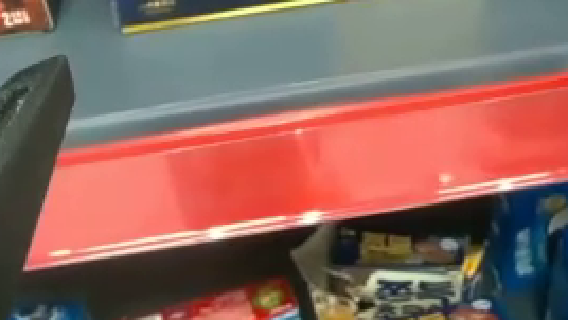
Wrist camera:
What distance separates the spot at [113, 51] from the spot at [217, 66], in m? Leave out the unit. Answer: 0.046
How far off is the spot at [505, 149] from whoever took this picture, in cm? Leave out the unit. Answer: 25.8
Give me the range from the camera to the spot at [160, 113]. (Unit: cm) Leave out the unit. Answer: 24.1
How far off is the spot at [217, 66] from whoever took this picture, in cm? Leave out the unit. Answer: 26.3
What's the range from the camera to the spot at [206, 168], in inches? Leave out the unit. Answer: 9.7
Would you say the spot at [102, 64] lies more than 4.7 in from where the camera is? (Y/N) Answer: Y
